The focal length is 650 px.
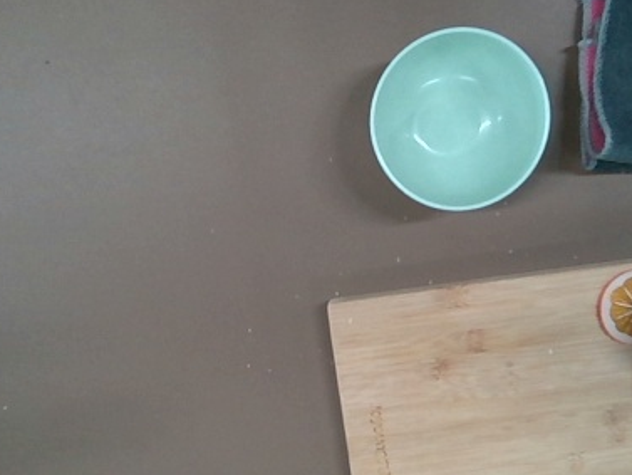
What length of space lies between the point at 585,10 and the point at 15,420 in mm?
550

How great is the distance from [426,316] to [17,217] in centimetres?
32.9

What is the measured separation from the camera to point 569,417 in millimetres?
501

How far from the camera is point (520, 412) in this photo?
0.502 meters

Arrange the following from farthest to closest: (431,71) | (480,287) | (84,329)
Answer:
(84,329), (480,287), (431,71)

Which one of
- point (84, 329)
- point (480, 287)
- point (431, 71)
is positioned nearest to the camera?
point (431, 71)

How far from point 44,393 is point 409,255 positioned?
0.320 metres

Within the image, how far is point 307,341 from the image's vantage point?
51.6cm

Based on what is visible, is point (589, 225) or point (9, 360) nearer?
point (589, 225)

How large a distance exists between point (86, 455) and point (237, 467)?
0.128 metres

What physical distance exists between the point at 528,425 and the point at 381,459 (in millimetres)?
120

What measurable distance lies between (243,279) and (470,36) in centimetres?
24.3

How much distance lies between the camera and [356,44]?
1.589ft

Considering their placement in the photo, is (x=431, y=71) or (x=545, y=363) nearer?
(x=431, y=71)

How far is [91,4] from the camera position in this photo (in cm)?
48.9

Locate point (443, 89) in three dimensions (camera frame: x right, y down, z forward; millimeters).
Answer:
(92, -106, 469)

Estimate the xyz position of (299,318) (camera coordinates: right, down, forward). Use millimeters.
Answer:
(-13, 64, 514)

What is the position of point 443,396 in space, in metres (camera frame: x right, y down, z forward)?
(0.100, 0.125, 0.503)

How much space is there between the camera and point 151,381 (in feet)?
1.729

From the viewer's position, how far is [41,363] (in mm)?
529

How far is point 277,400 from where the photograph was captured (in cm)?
52.4

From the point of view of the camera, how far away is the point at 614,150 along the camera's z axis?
1.462 feet

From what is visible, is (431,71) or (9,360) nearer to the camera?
(431,71)
